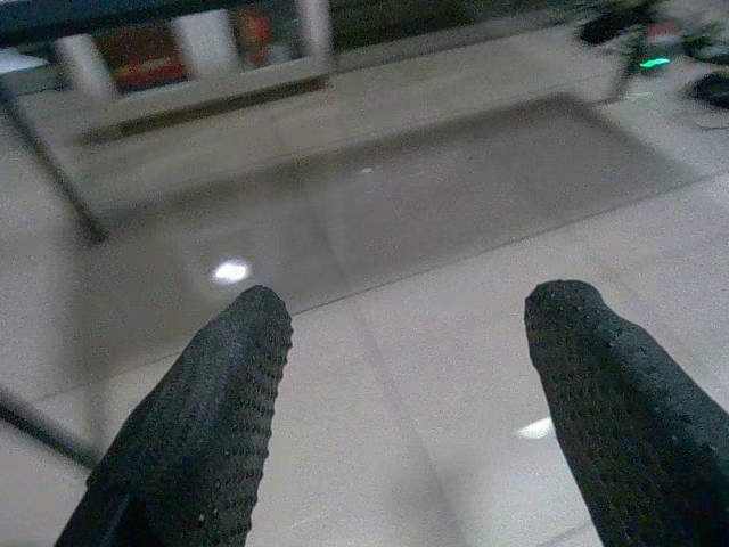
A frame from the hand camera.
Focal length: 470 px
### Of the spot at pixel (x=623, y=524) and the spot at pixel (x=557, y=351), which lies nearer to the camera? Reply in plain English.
The spot at pixel (x=623, y=524) is in front.

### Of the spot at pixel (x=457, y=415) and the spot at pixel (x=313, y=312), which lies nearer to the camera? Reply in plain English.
The spot at pixel (x=457, y=415) is in front.

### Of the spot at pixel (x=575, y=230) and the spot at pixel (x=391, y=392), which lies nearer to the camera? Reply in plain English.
The spot at pixel (x=391, y=392) is in front.

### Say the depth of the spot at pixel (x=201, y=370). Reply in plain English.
It's about 70 millimetres away.

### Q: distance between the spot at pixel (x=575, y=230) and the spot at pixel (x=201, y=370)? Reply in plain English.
Just about 1141 millimetres.

